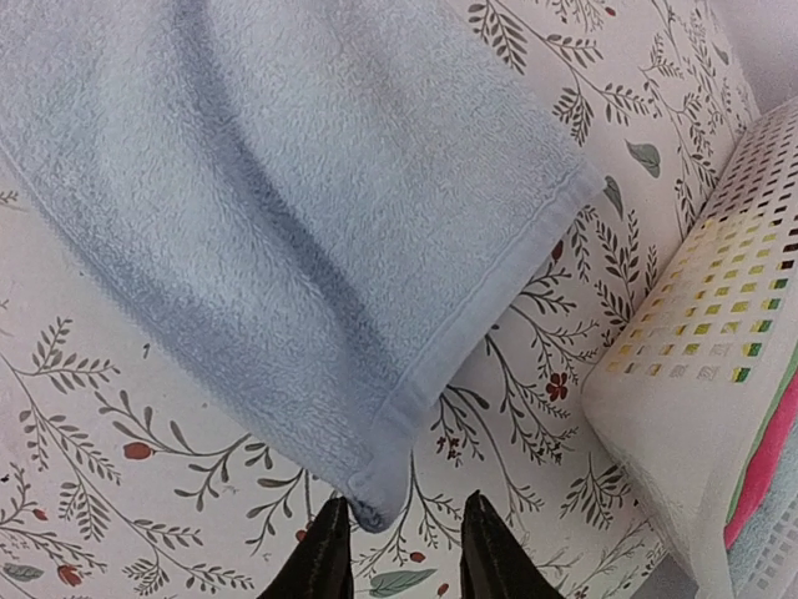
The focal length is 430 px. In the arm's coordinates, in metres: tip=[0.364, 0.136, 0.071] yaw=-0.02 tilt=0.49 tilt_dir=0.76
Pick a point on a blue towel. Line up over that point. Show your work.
Blue towel: pixel (314, 190)
Where the gripper would land: (350, 431)
Gap right in the picture ~ -0.008 m
Gap up in the picture ~ 0.084 m
Picture right, in the arm's axes = (cos(yaw), sin(yaw)) = (cos(-0.02), sin(-0.02)) = (1.000, -0.020)
Picture up, in the arm's axes = (-sin(yaw), cos(yaw)) = (0.020, 1.000)
Move = gap right * picture right + gap up * picture up = -0.008 * (1.000, -0.020) + 0.084 * (0.020, 1.000) = (-0.006, 0.084) m
Target = tip + move = (0.364, 0.136) + (-0.006, 0.084) = (0.358, 0.220) m
Length of the move = sqrt((-0.006)**2 + 0.084**2) = 0.084 m
Lined up already (within 0.02 m)? 0.084 >= 0.02, so no
